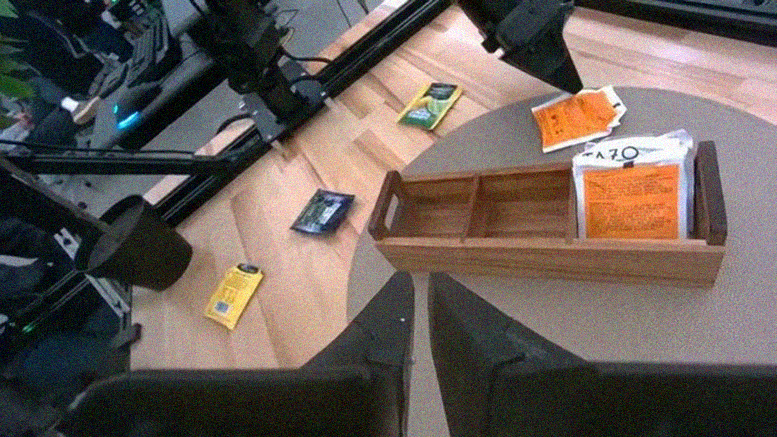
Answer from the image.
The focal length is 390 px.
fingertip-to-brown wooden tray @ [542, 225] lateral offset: Right 0.116 m.
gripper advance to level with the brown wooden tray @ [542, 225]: 0.202 m.
